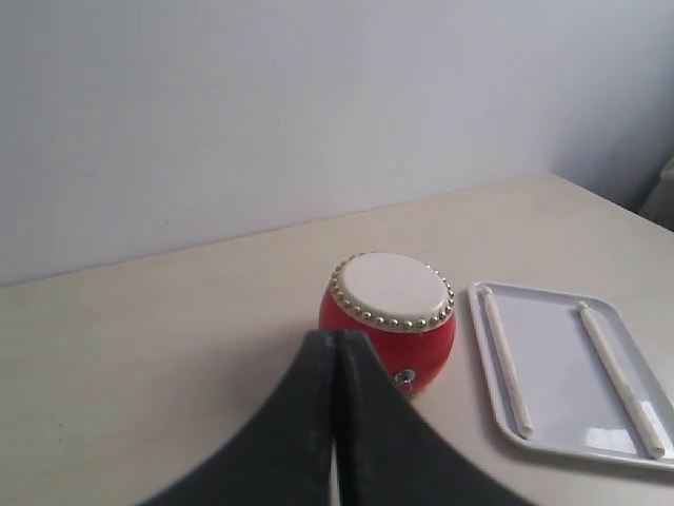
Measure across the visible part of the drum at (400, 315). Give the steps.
True size: about 13.4 cm
Endpoints: (337, 267), (449, 353)
Size in the image = sqrt((449 - 337)^2 + (353 - 267)^2) = 141 px
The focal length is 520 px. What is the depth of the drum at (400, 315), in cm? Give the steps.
Depth = focal length * true size / size in the image = 520 * 13.4 / 141 = 49.4 cm
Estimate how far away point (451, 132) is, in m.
0.854
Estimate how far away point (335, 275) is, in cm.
50.9
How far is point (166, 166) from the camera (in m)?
0.618
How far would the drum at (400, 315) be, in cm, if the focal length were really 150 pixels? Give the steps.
Depth = focal length * true size / size in the image = 150 * 13.4 / 141 = 14.3 cm
